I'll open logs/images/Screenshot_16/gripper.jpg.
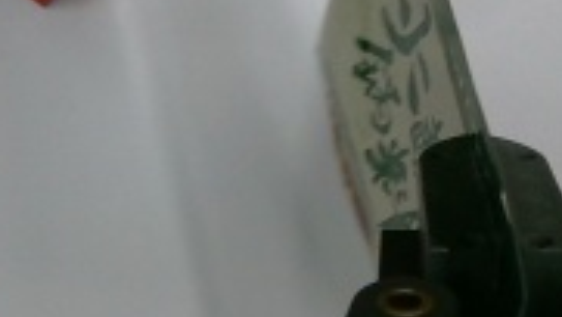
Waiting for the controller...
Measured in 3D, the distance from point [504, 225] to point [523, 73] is 20.4 cm.
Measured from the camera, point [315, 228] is 25.1 cm away.
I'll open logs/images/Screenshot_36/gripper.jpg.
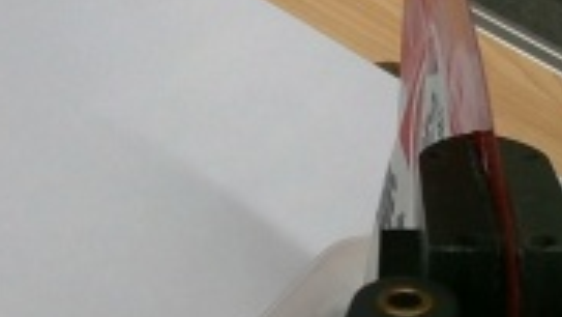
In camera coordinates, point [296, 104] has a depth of 40.1 cm.
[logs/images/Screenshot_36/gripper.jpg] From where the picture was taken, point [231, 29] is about 43.6 cm away.
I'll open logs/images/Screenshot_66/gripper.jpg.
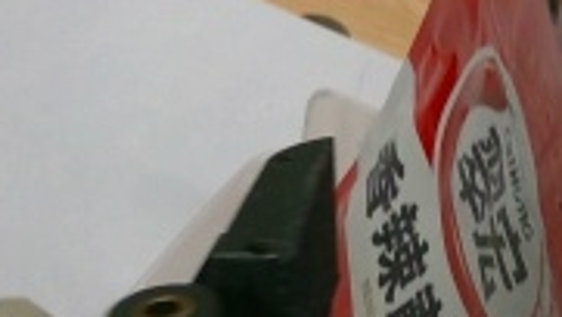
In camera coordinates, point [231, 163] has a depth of 36.1 cm.
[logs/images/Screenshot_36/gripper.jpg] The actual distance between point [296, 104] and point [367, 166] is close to 5.9 cm.
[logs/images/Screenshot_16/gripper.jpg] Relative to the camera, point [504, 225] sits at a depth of 8.2 cm.
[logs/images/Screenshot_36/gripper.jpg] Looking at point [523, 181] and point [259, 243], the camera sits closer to point [523, 181].
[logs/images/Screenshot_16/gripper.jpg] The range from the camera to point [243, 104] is 26.4 cm.
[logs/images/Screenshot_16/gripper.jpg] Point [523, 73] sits 26.7 cm from the camera.
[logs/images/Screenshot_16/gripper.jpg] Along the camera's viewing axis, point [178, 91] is 26.5 cm out.
